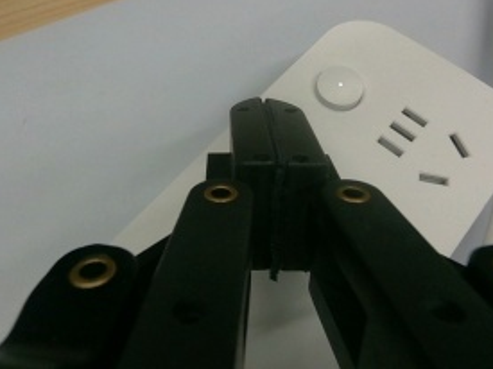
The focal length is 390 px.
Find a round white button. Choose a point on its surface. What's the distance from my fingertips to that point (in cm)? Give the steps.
Where the fingertips would meet: at (269, 161), depth ≈ 11.2 cm
Round white button: at (339, 86), depth ≈ 12.1 cm
Forward = object depth − fingertip depth = 12.1 − 11.2 = 0.9 cm
Right of the fingertips ≈ 2.3 cm
Down from the fingertips ≈ -2.3 cm
Straight-line distance = √(forward² + right² + down²) = √(0.9² + 2.3² + (-2.3)²) = 3.4 cm
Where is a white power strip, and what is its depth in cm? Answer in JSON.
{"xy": [395, 144], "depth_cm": 11.4}
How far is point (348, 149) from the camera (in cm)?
11.4
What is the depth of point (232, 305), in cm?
5.1
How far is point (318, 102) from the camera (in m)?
0.121
